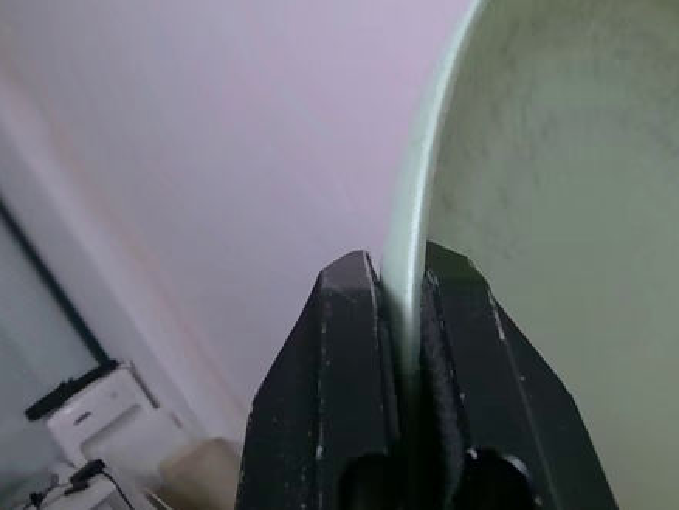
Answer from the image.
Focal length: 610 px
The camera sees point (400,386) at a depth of 7.3 centimetres.
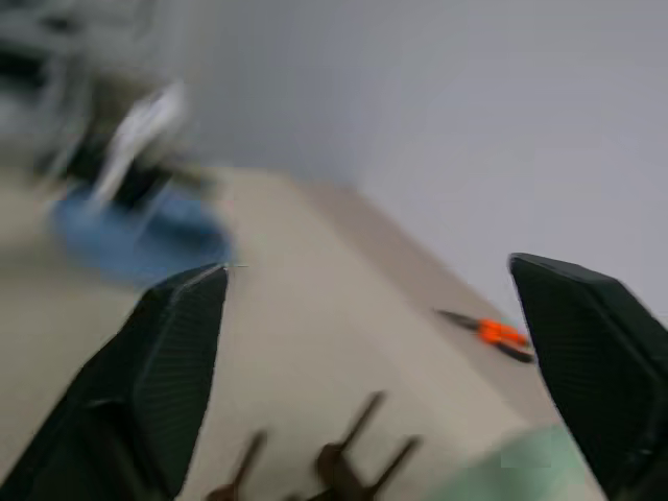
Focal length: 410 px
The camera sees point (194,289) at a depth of 7.9 centimetres.
